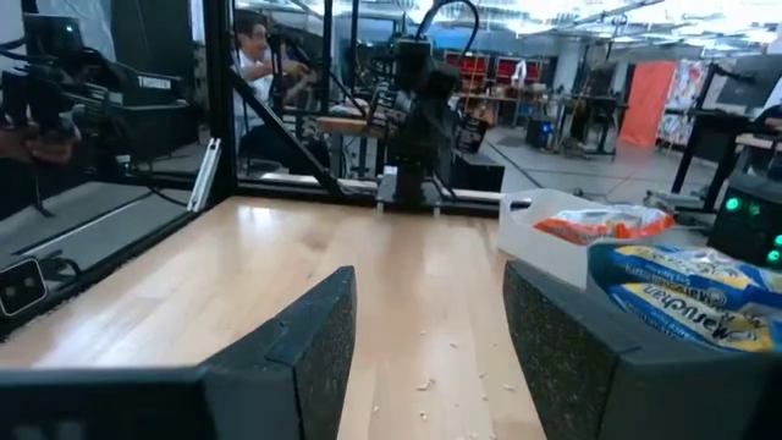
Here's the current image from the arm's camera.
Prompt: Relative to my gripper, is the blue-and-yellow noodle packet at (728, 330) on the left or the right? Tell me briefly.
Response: Right, as far as I can tell.

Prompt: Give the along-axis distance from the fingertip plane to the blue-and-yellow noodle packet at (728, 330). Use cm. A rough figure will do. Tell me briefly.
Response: Looks like 17 centimeters.

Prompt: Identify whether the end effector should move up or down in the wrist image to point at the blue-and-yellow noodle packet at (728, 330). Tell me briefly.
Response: Down from the camera's view.

